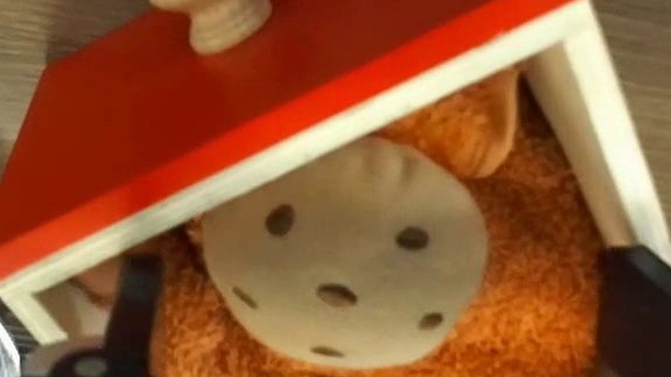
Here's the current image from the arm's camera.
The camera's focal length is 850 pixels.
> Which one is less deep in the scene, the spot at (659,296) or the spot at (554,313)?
the spot at (659,296)
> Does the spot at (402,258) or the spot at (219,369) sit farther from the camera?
the spot at (219,369)
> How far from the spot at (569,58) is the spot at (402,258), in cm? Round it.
5 cm
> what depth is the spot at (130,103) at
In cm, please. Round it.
17 cm
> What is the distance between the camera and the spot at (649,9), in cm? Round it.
24 cm
